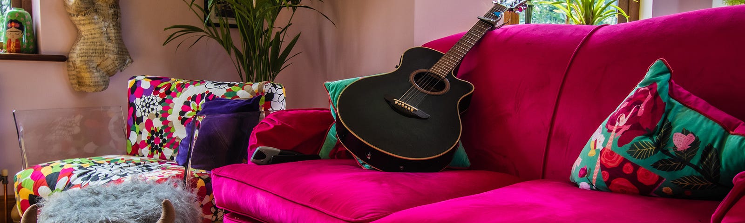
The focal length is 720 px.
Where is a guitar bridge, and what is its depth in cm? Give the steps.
Location: (404, 108)
Opposite edges: (383, 96), (427, 118)
Apparent size = sqrt((427 - 383)^2 + (118 - 96)^2) = 49 px
Actual size: about 16.1 cm
Depth = focal length * actual size / apparent size = 720 * 16.1 / 49 = 236.6 cm
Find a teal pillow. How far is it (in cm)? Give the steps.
Location: (337, 147)
Opposite edges: (331, 114), (469, 167)
Apparent size = sqrt((469 - 331)^2 + (167 - 114)^2) = 148 px
Actual size: about 53.5 cm
Depth = focal length * actual size / apparent size = 720 * 53.5 / 148 = 260.3 cm
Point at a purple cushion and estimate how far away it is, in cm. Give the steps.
Location: (220, 133)
Opposite edges: (182, 165), (260, 96)
Apparent size = sqrt((260 - 182)^2 + (165 - 96)^2) = 104 px
Actual size: about 38.4 cm
Depth = focal length * actual size / apparent size = 720 * 38.4 / 104 = 265.8 cm
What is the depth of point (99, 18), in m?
3.740
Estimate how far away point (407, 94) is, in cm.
243.8
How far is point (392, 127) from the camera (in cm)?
230.4
